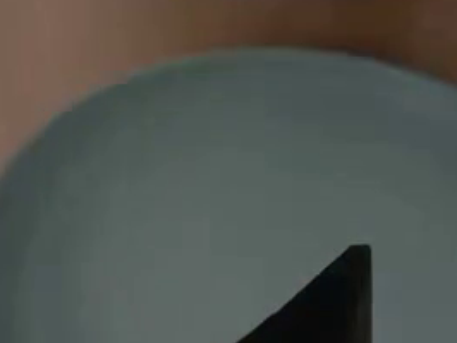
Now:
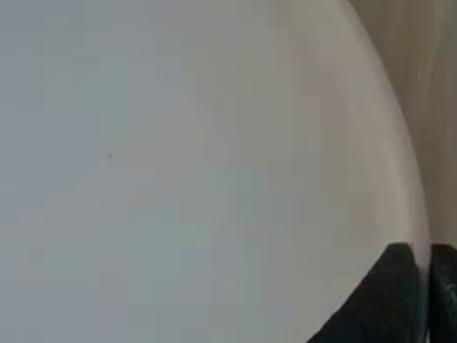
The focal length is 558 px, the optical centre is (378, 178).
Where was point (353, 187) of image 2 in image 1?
out of view
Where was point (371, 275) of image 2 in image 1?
on the gripper
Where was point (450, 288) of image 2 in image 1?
on the gripper
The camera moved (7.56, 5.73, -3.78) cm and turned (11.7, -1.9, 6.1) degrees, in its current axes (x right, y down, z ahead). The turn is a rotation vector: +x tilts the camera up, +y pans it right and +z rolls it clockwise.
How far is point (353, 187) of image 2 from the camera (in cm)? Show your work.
Same point in image 1: out of view, so can't triangulate
Depth ≈ 12.8 cm
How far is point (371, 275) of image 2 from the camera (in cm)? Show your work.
Same point in image 1: it moves with the camera, so can't triangulate
Depth ≈ 9.0 cm
